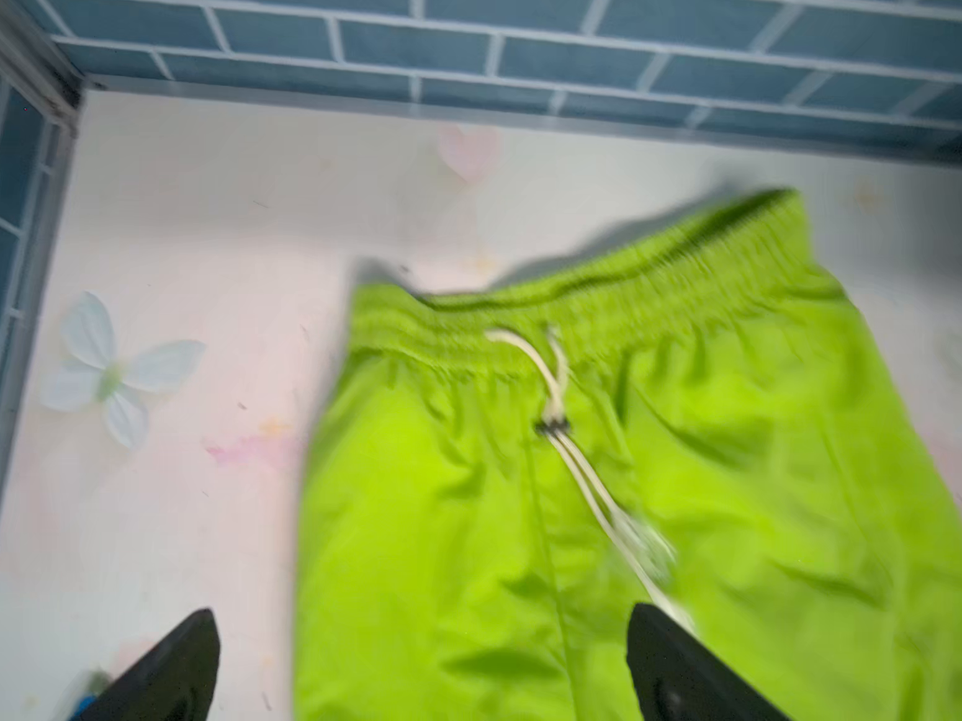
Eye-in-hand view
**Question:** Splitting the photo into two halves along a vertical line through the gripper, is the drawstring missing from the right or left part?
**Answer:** Left.

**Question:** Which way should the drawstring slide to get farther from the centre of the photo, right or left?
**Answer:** Right.

